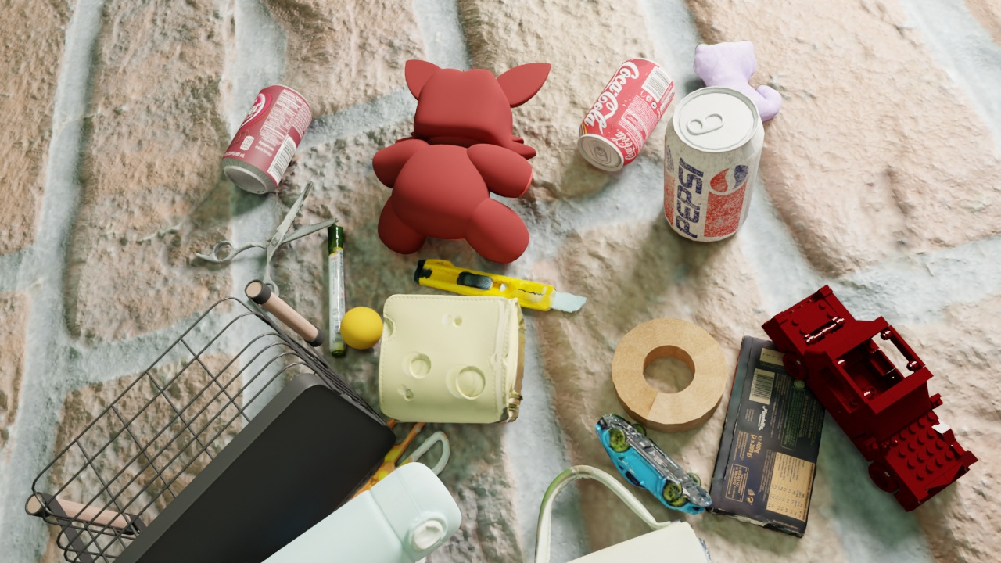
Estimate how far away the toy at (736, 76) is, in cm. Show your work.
Edge pixels: (696, 48), (782, 102)
Actual size ≈ 10.3 cm
Apparent size = √((782 - 696)² + (102 - 48)²) = 102 px
Focal length ≈ 720 px
Depth = focal length × actual size / apparent size = 720 × 10.3 / 102 = 72.7 cm
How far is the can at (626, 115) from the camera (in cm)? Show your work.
Edge pixels: (657, 64), (592, 165)
Actual size ≈ 11.9 cm
Apparent size = √((657 - 592)² + (165 - 64)²) = 120 px
Depth = focal length × actual size / apparent size = 720 × 11.9 / 120 = 71.4 cm
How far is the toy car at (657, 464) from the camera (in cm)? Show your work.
Edge pixels: (596, 423), (703, 511)
Actual size ≈ 11.0 cm
Apparent size = √((703 - 596)² + (511 - 423)²) = 139 px
Depth = focal length × actual size / apparent size = 720 × 11.0 / 139 = 57.0 cm
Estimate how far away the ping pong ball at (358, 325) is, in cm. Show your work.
Edge pixels: (339, 328), (383, 328)
Actual size ≈ 4.1 cm
Apparent size = 383 - 339 = 44 px
Depth = focal length × actual size / apparent size = 720 × 4.1 / 44 = 67.1 cm
